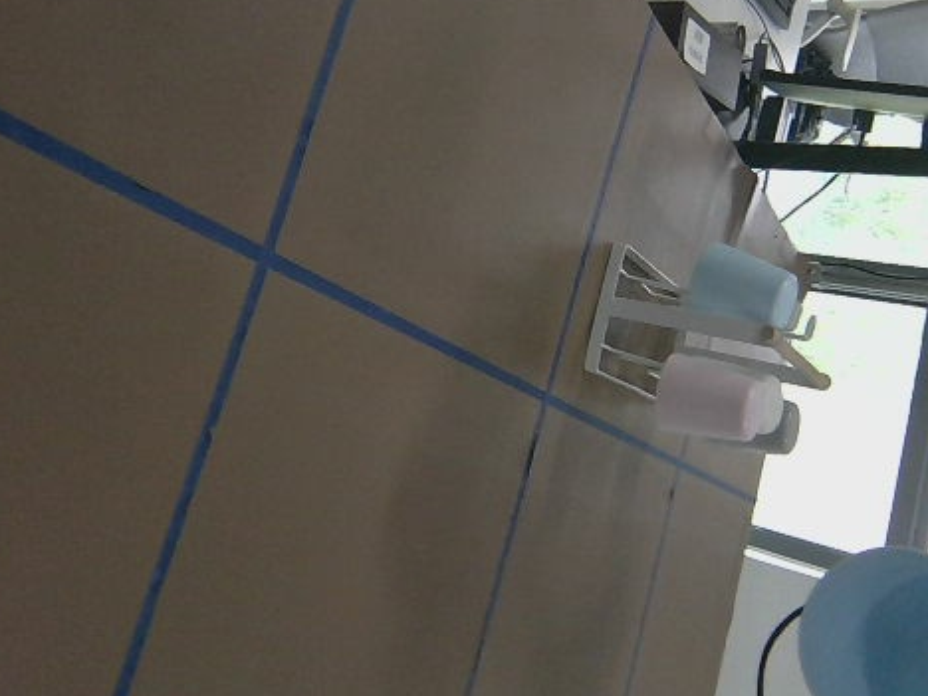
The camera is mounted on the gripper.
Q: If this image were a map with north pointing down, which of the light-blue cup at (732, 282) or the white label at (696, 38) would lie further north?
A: the light-blue cup
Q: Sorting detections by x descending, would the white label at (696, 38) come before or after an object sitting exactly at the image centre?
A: before
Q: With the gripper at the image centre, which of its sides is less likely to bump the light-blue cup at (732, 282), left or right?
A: left
